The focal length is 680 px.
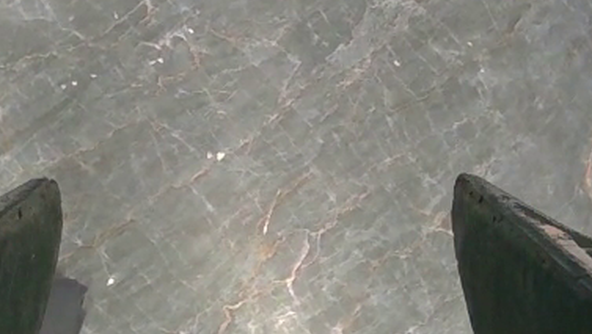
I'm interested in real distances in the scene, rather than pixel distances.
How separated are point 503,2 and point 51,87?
0.38 metres

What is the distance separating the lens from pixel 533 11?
0.59m

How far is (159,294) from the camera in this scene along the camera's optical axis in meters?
0.45

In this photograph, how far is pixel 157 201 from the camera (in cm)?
45.7

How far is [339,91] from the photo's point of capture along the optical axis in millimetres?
514

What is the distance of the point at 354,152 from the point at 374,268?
8.6 cm

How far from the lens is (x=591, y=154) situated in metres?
0.60

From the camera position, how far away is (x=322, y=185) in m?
0.50

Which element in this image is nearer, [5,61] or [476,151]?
[5,61]

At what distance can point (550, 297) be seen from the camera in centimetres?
10.1

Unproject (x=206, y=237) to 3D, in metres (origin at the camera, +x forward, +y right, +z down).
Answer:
(0.467, -0.062, 0.047)

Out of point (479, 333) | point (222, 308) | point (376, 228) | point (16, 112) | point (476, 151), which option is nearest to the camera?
point (479, 333)

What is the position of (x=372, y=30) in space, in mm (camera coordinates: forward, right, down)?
(530, 60, -108)

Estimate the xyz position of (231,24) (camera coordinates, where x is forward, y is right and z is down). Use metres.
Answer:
(0.488, -0.048, -0.105)

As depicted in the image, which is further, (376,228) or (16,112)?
(376,228)

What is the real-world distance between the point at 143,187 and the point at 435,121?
0.772 ft

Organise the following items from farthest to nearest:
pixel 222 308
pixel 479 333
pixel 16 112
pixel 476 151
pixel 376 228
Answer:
pixel 476 151
pixel 376 228
pixel 222 308
pixel 16 112
pixel 479 333

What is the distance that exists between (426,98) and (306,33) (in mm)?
110

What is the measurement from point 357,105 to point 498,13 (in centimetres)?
16.2

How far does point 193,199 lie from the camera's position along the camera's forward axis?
0.47m

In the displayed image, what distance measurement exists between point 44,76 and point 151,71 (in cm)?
7.1

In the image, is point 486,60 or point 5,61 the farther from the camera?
point 486,60

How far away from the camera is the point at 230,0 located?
48.9 cm
